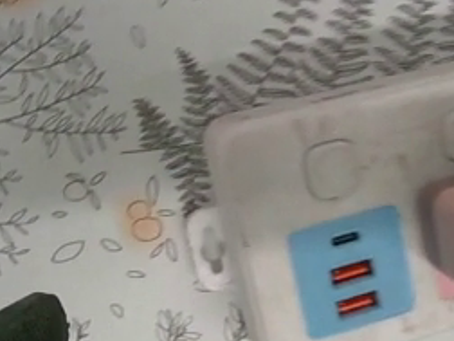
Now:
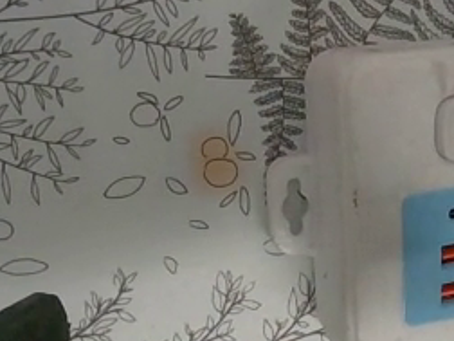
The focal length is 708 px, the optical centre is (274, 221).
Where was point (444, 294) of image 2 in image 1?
[340, 310]
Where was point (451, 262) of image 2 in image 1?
[342, 282]
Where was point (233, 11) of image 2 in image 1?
[136, 97]
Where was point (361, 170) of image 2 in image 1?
[246, 217]
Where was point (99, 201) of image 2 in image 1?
[49, 265]
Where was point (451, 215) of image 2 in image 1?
[334, 243]
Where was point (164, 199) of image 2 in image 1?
[103, 257]
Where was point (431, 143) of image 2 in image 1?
[303, 186]
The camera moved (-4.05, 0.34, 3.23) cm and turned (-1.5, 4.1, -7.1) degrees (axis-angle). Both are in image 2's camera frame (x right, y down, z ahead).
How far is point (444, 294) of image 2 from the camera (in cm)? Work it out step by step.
Same point in image 1: (340, 310)
Lens distortion: small
Without the rotation = (340, 310) rotated by (1.5, -4.1, 7.1) degrees = (279, 295)
Shift in x = 279 - 444 = -165 px
Pixels from centre = 279 - 274 = 5 px
Depth = (focal length · move right - pixels from centre · move ahead) / shift = (708 · (-4.05) - 5 · 3.23) / (-165) = (-2867.4 - 16.15) / (-165) = -2883.55 / (-165) = 17.5 cm
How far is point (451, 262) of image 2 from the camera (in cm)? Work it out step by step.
Same point in image 1: (342, 282)
Lens distortion: small
Without the rotation = (342, 282) rotated by (1.5, -4.1, 7.1) degrees = (284, 268)
Shift in x = 284 - 451 = -167 px
Pixels from centre = 284 - 274 = 10 px
Depth = (focal length · move right - pixels from centre · move ahead) / shift = (708 · (-4.05) - 10 · 3.23) / (-167) = (-2867.4 - 32.3) / (-167) = -2899.7 / (-167) = 17.4 cm
